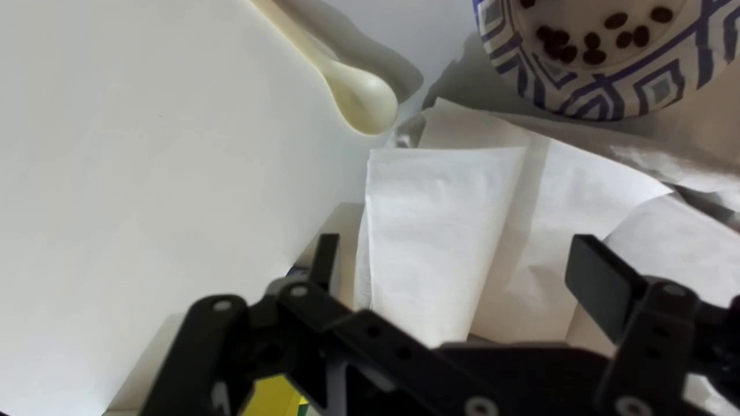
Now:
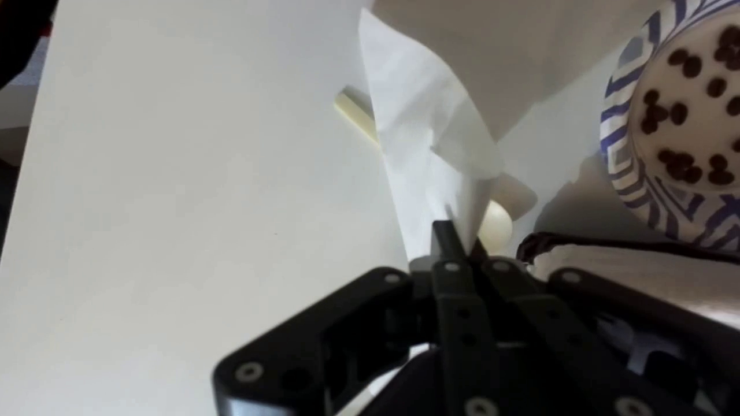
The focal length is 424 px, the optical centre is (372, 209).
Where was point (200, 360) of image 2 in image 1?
[86, 259]
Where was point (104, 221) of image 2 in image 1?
out of view
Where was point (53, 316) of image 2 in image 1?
out of view
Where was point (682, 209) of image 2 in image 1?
[552, 80]
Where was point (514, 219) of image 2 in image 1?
[400, 101]
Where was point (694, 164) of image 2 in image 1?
[569, 42]
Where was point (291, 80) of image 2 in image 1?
out of view
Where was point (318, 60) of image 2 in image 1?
out of view
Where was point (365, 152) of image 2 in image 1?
[249, 23]
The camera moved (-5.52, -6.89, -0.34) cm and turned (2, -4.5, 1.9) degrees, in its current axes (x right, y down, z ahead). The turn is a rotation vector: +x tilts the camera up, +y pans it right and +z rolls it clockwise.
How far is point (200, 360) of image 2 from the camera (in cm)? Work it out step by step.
In image 1: (86, 259)
Lens distortion: small
Corrected for the turn = (86, 259) rotated by (-2, 4.5, -1.9) degrees = (133, 280)
Shift in y = 280 − 360 = -80 px
Pixels from centre = 280 − 209 = 71 px
Depth = (focal length × move down − pixels from centre × move ahead) / shift = (424 × (-6.89) − 71 × (-0.34)) / (-80) = (-2921.36 − (-24.14)) / (-80) = -2897.22 / (-80) = 36.2 cm
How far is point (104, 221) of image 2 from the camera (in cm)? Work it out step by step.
In image 1: out of view, so can't triangulate
Depth ≈ 33.4 cm
